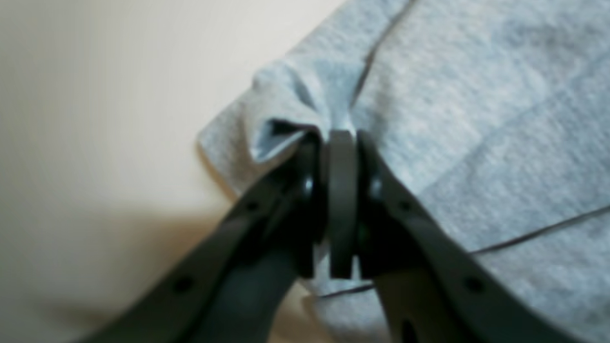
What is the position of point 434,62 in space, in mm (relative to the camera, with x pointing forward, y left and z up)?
(137, -52, 44)

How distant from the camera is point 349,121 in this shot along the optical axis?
15.2 cm

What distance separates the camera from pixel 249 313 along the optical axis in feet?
0.26

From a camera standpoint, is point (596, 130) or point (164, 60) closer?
point (596, 130)

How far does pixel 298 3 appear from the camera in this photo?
0.15m

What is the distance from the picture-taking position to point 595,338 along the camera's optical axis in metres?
0.15

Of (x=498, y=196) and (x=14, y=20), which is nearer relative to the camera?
(x=498, y=196)

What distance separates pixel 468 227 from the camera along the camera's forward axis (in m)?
0.16

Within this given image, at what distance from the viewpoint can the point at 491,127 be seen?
0.14m

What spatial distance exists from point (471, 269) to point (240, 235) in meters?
0.05

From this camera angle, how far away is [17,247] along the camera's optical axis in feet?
0.92

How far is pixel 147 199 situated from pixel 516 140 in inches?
7.96

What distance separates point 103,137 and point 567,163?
243 mm

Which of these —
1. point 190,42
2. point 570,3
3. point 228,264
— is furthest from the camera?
point 190,42

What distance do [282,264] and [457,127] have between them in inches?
3.58

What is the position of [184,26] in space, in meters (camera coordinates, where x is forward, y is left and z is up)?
(0.178, 0.059, 0.072)

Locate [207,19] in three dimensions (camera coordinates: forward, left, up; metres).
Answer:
(0.173, 0.046, 0.073)

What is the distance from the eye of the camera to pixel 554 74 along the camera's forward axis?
0.425 ft

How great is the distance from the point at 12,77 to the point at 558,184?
0.31 m

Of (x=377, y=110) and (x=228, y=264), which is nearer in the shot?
(x=228, y=264)

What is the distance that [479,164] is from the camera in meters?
0.15

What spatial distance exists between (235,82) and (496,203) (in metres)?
0.14

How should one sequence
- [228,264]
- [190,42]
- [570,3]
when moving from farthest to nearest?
1. [190,42]
2. [570,3]
3. [228,264]
